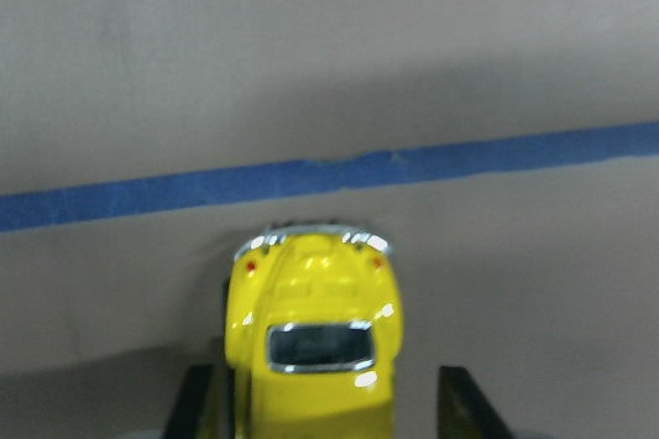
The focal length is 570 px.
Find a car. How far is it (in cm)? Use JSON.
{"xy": [314, 314], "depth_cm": 14.5}
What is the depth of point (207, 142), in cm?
15.7
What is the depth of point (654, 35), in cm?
15.9
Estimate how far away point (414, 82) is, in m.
0.158
